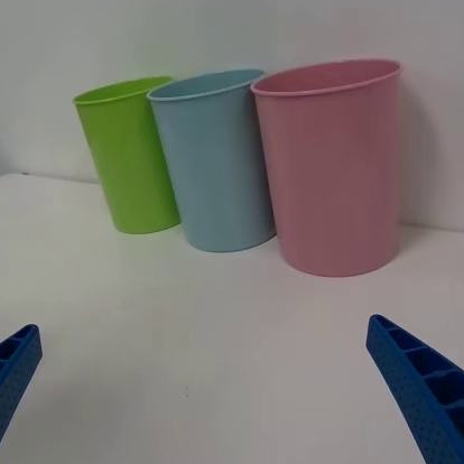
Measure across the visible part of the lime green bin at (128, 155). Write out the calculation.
True size ≈ 26.2 cm
Opposite edges: (122, 82), (144, 233)
Size in pixels = √((144 - 122)² + (233 - 82)²) = 153 px
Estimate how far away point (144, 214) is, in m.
0.69
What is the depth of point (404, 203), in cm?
58.6
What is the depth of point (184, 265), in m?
0.60
